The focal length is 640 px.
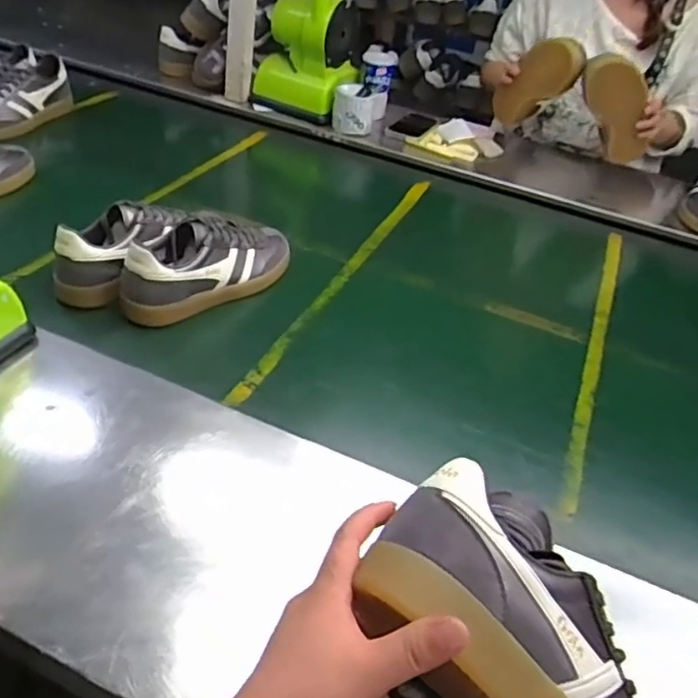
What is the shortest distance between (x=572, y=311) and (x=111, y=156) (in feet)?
3.441

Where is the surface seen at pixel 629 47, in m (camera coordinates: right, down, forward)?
(0.532, -0.574, 1.208)

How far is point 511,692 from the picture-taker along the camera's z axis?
320 millimetres

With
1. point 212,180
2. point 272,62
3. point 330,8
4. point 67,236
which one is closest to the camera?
point 67,236

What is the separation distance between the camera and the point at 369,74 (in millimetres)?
1289

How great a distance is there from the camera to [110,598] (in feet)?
1.568

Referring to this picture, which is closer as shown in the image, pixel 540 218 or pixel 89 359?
pixel 89 359

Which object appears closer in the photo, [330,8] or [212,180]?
[330,8]

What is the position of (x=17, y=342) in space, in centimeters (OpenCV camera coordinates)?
(-33.6, -0.7, 63.6)

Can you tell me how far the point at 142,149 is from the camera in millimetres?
1425

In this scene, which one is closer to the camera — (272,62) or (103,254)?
(103,254)

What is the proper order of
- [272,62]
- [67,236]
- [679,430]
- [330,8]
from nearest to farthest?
[67,236] < [679,430] < [330,8] < [272,62]

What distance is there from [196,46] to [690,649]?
132.3cm

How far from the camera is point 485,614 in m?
0.322

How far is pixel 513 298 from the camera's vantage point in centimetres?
135.8

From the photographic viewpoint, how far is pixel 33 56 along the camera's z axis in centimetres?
117.4

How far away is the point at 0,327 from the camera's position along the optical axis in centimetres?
61.5

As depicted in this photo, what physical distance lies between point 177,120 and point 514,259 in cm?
79.9

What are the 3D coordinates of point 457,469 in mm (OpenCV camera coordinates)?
(62, 68, 373)

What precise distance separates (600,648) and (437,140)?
41.65 inches

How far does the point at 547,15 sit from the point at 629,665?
3.989 feet

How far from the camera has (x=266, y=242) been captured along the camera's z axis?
864 millimetres

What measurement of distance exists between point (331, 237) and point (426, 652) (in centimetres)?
82.9
